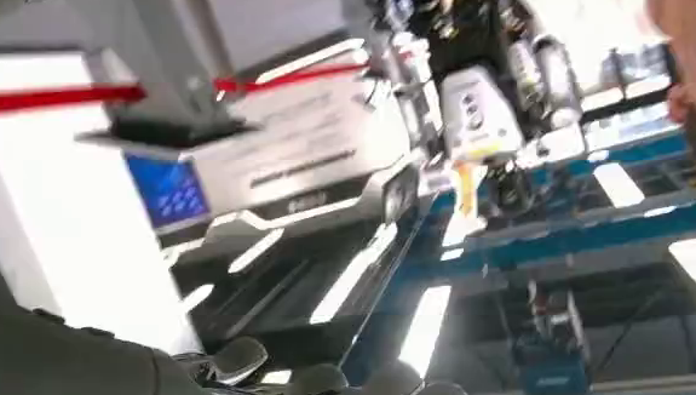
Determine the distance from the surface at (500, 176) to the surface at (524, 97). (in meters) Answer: 0.32
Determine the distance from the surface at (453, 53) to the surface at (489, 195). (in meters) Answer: 0.58
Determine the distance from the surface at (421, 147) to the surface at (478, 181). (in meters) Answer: 0.28
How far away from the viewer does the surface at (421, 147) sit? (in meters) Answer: 2.22
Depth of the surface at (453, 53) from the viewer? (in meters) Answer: 1.99
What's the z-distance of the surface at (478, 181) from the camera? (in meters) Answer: 2.11
